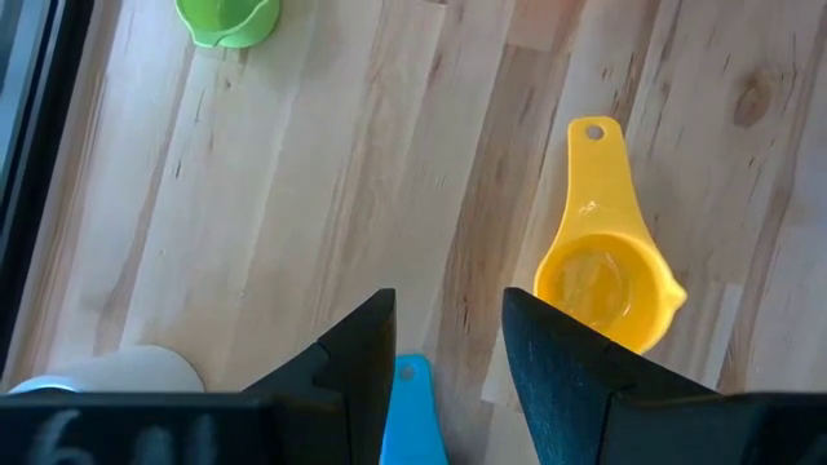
The forward offset of the yellow measuring cup @ (604, 278) from the gripper's fingertips along the gripper's axis is 138 mm.
Measured against the claw, the yellow measuring cup @ (604, 278) lies right.
